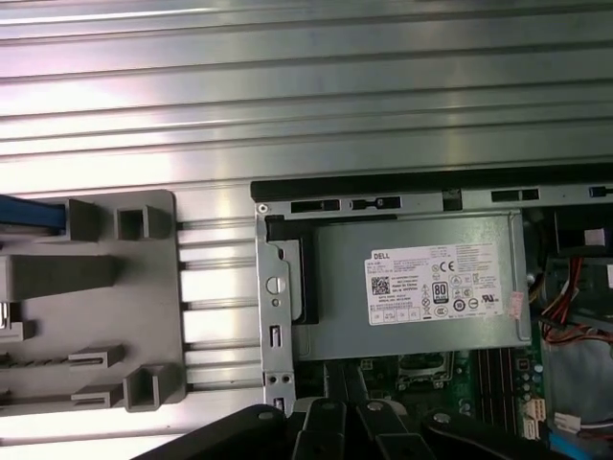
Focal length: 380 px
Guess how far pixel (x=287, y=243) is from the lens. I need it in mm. Close to 204 millimetres.
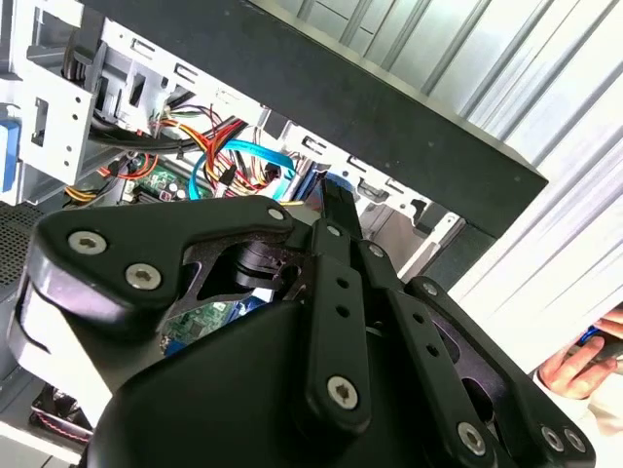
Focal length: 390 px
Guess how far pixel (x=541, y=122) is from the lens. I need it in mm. Close to 334 millimetres.
